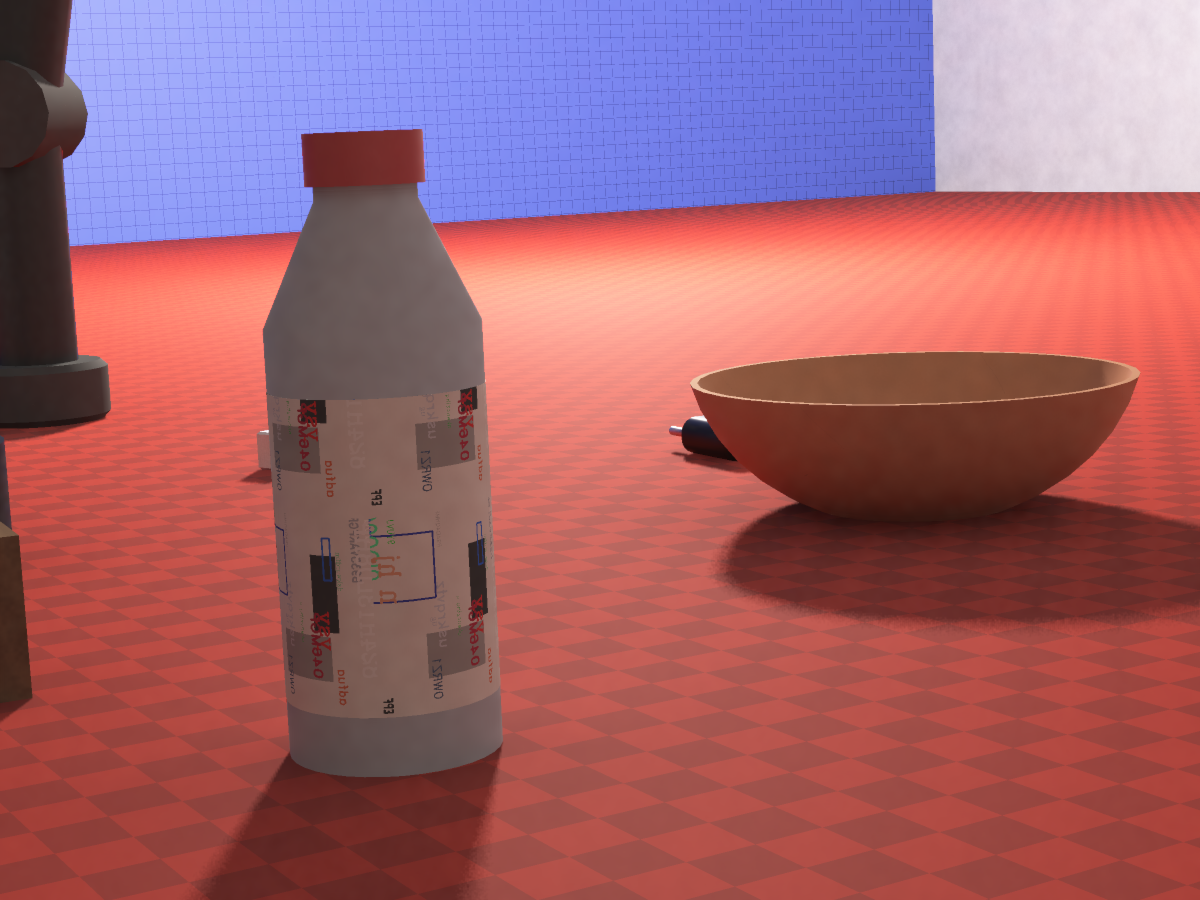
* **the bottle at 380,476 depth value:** 19.6 inches.
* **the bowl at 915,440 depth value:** 29.8 inches.
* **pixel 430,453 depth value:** 19.7 inches.
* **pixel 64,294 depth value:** 47.8 inches.
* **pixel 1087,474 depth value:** 35.3 inches.
